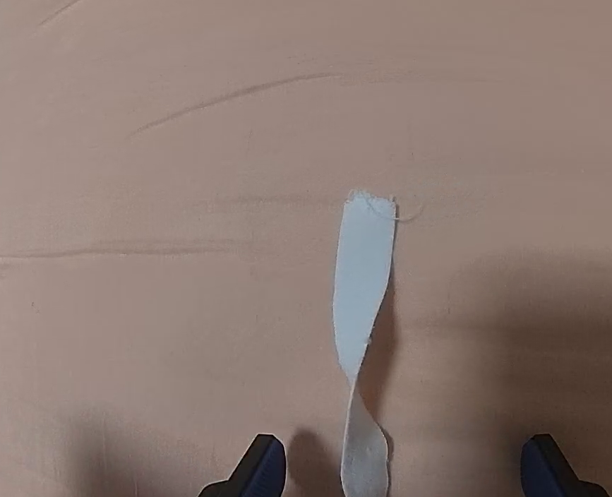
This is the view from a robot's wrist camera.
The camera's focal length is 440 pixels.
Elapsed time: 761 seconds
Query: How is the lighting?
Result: Dim, with soft shadows
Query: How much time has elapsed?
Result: 761 seconds have elapsed.
Query: please estimate depth for the salmon-pink bed sheet located at 408,49
Result: 148 millimetres
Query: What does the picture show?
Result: A twisted, pale strip of fabric with a frayed end lies on a wrinkled pinkish cloth surface, with two dark gripper tips at the bottom edge.
Query: Work out how far pixel 545,153 is from the camera's viewpoint.
Result: 123 millimetres
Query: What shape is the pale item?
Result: Long, narrow and twisted
Query: How far off is pixel 440,270 from whoever took this picture?
Result: 126 millimetres
